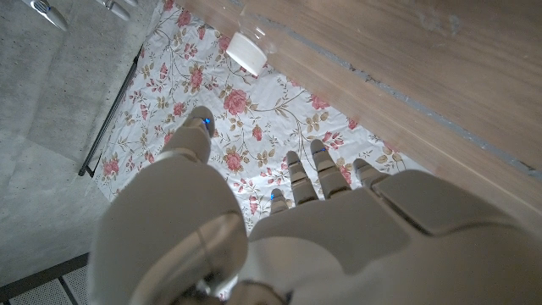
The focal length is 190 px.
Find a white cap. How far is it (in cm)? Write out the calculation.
Pixel: (246, 51)
Edge pixels: (238, 63), (255, 44)
Span in the image = √((255 - 238)² + (63 - 44)²) = 25 px
Physical span ≈ 2.2 cm
Distance = focal length · physical span / span in the image = 190 · 2.2 / 25 = 16.7 cm
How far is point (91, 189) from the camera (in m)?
1.055
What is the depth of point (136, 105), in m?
0.784
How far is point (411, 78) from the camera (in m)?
0.189
